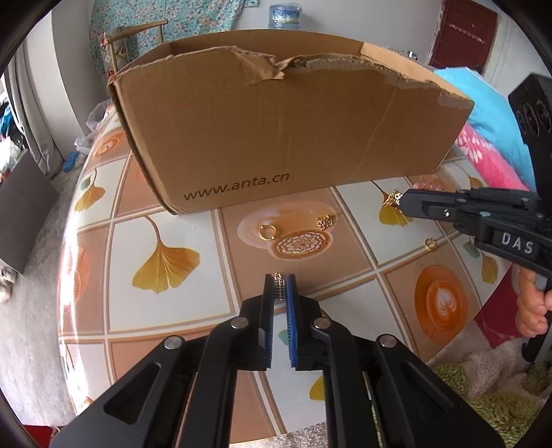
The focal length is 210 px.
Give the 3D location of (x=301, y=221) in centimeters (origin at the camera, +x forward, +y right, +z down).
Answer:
(15.5, 1.8, -0.8)

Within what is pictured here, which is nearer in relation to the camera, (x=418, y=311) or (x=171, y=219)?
(x=418, y=311)

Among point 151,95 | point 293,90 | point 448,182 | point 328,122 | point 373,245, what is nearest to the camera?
point 151,95

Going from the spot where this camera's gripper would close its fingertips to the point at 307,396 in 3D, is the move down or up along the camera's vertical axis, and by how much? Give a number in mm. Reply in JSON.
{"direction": "down", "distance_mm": 57}

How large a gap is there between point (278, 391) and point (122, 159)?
0.869 feet

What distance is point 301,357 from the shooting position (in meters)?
0.065

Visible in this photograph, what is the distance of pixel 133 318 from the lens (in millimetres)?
107

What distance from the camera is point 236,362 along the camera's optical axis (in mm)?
65

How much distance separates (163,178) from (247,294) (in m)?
0.088

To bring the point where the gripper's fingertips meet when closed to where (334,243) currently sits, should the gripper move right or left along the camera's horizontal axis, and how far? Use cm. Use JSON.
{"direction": "right", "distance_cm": 4.1}

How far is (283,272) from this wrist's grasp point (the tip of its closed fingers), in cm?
1.1

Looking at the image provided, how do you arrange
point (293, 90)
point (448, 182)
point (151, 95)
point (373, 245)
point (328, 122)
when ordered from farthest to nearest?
point (448, 182)
point (373, 245)
point (328, 122)
point (293, 90)
point (151, 95)

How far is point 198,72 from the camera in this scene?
6.9 centimetres

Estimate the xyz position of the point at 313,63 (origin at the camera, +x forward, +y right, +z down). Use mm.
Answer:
(78, 17, -82)

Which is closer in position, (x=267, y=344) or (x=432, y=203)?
(x=267, y=344)

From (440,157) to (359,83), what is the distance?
0.166m

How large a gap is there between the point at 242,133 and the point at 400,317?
15.2 centimetres

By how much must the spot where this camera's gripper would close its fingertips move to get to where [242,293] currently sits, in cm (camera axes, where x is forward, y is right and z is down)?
(-0.6, -2.1, 0.2)

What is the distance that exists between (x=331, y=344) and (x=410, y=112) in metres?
0.159

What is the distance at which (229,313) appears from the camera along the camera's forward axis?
0.117 meters

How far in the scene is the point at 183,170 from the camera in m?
0.116

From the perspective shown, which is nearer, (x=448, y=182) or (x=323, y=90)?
(x=323, y=90)

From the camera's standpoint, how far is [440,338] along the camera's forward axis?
10.8 cm

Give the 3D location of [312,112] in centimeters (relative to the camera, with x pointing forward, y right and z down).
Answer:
(10.6, 2.0, -6.8)

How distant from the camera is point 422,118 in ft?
0.405

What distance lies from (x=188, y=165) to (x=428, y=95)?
0.578 feet

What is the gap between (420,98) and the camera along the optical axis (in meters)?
0.105
